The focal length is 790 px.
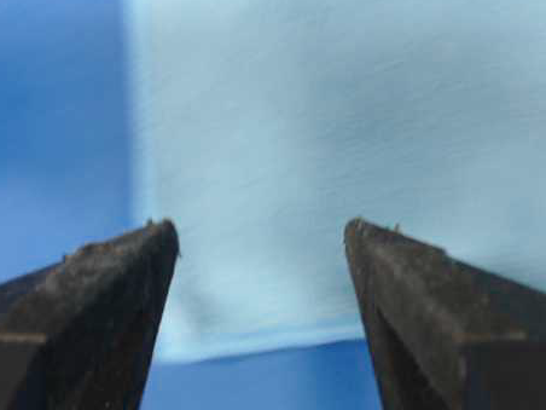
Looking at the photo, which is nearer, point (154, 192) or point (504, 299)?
point (504, 299)

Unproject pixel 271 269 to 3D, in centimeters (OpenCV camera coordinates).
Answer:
(-0.1, 1.8, 22.5)

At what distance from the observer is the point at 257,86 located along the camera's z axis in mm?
231

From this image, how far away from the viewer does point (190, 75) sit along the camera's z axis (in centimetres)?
23.7

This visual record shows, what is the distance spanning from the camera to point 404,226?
216 millimetres

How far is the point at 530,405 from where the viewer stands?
0.076 metres

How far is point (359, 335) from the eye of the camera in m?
0.216

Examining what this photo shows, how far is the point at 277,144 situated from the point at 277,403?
0.241ft

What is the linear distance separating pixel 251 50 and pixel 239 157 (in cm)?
3.2

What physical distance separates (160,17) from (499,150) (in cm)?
10.9

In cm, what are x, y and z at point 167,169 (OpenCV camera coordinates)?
(-3.2, -1.1, 23.6)

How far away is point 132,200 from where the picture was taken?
0.236 meters

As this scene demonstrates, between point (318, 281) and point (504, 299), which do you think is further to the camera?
point (318, 281)

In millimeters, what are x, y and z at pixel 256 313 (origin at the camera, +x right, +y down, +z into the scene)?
(-5, 31, 224)

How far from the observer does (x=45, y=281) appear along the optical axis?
10.7cm

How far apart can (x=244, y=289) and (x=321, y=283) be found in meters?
0.023

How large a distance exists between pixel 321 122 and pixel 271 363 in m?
0.070

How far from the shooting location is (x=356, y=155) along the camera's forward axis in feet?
0.725

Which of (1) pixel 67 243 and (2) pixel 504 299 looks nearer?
(2) pixel 504 299

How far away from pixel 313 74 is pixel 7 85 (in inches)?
3.93

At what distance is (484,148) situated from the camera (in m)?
0.211
